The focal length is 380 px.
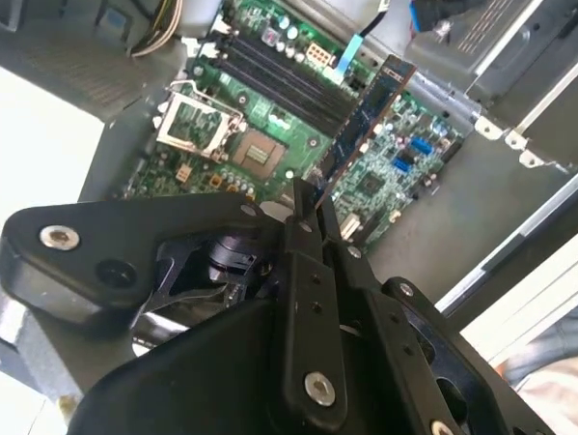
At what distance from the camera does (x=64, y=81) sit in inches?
8.50

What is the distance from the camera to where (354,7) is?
1.018 ft

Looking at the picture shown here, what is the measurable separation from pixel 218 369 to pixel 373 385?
0.104ft

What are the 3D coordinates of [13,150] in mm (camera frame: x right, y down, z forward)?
(-154, -37, 212)

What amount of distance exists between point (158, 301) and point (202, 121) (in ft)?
0.919

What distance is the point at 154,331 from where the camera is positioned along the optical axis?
0.282 metres

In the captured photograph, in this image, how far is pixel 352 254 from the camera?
121 millimetres

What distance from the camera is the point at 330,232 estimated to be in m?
0.131

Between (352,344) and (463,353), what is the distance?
3.2cm

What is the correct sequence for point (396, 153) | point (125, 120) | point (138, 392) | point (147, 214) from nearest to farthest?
point (138, 392)
point (147, 214)
point (125, 120)
point (396, 153)

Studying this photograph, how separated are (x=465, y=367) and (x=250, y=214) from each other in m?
0.070

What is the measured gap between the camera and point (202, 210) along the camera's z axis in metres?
0.104

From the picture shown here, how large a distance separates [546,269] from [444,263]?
87 millimetres

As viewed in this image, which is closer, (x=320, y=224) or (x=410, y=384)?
(x=410, y=384)

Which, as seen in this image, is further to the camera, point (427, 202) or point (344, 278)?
point (427, 202)

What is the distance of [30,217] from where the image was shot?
71 millimetres

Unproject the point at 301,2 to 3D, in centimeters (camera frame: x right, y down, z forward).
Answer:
(1.0, -17.4, 30.6)

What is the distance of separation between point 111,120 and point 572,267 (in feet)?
0.916

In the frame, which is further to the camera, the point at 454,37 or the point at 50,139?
the point at 454,37

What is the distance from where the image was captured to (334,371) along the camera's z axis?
0.068m

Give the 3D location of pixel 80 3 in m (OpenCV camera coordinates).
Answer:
(-0.169, -0.173, 0.307)

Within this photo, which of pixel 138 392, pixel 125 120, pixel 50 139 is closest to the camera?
pixel 138 392

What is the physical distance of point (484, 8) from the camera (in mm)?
228
